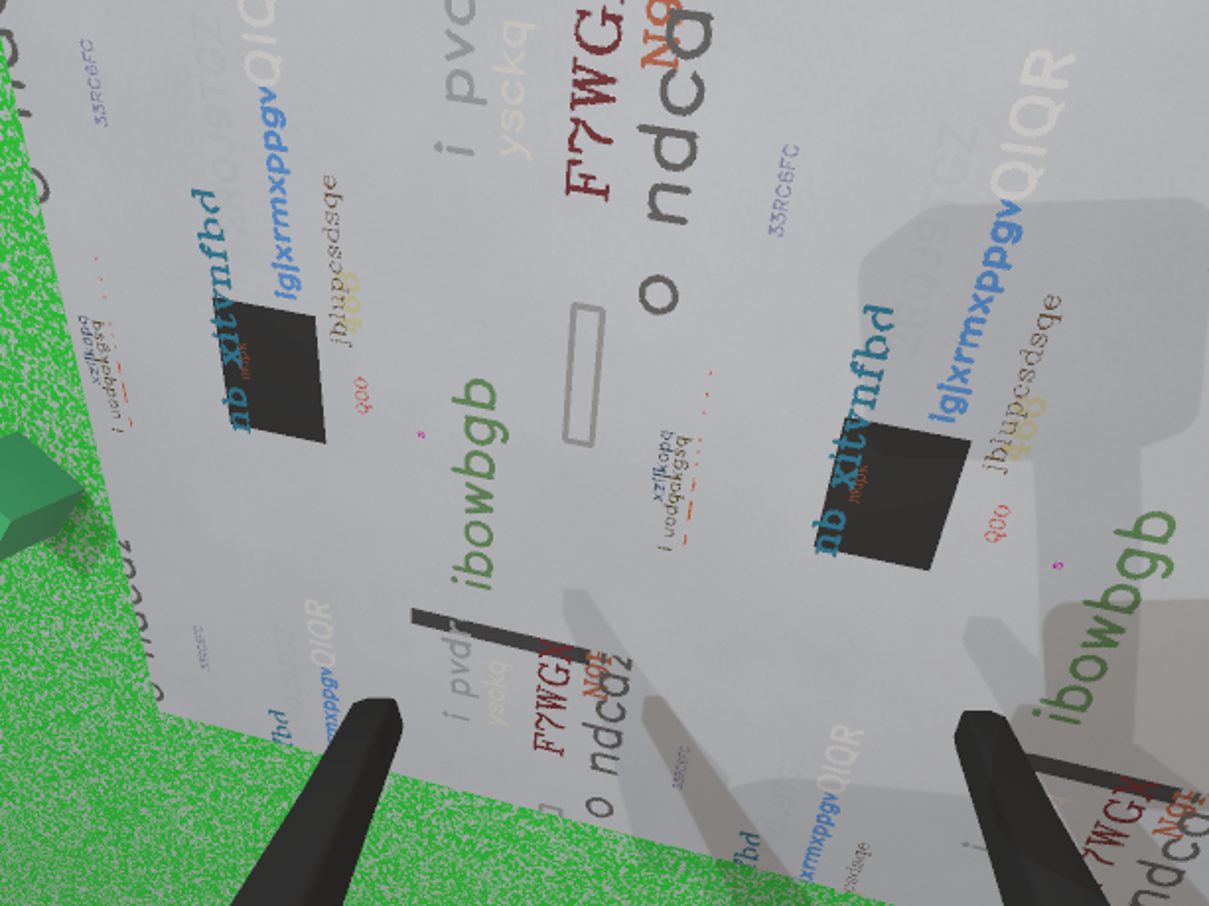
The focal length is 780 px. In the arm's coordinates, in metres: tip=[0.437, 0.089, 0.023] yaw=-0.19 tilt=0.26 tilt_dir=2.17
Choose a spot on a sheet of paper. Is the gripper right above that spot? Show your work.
Sheet of paper: at (754, 407)
Where the gripper would land: (735, 535)
Offset right in the picture ≈ 0.002 m
Offset up in the picture ≈ 0.029 m
Picture right, in the arm's axes = (cos(yaw), sin(yaw)) = (cos(-0.19), sin(-0.19)) = (0.982, -0.189)
Picture up, in the arm's axes = (-sin(yaw), cos(yaw)) = (0.189, 0.982)
Move = offset right × picture right + offset up × picture up = 0.002 × (0.982, -0.189) + 0.029 × (0.189, 0.982) = (0.007, 0.028) m
Target = tip + move = (0.437, 0.089) + (0.007, 0.028) = (0.444, 0.117) m
Distance to move = √(0.007² + 0.028²) = 0.029 m
Lined up (within 0.02 m)? 0.029 ≥ 0.02, so no
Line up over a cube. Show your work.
Cube: at (14, 498)
Where the gripper would land: (735, 535)
Offset right in the picture ≈ -0.174 m
Offset up in the picture ≈ -0.003 m
Picture right, in the arm's axes = (cos(yaw), sin(yaw)) = (cos(-0.19), sin(-0.19)) = (0.982, -0.189)
Picture up, in the arm's axes = (-sin(yaw), cos(yaw)) = (0.189, 0.982)
Move = offset right × picture right + offset up × picture up = -0.174 × (0.982, -0.189) + (-0.003) × (0.189, 0.982) = (-0.171, 0.030) m
Target = tip + move = (0.437, 0.089) + (-0.171, 0.030) = (0.266, 0.119) m
Distance to move = √((-0.171)² + 0.030²) = 0.174 m
Lined up to begin with (within 0.02 m)? 0.174 ≥ 0.02, so no
